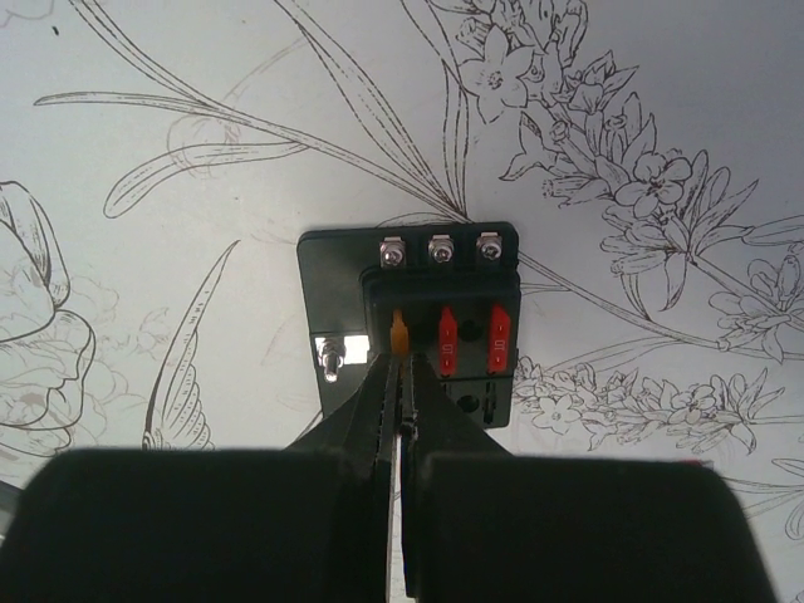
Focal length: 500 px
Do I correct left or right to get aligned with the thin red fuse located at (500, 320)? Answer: Right.
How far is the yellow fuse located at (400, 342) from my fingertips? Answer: 9 millimeters.
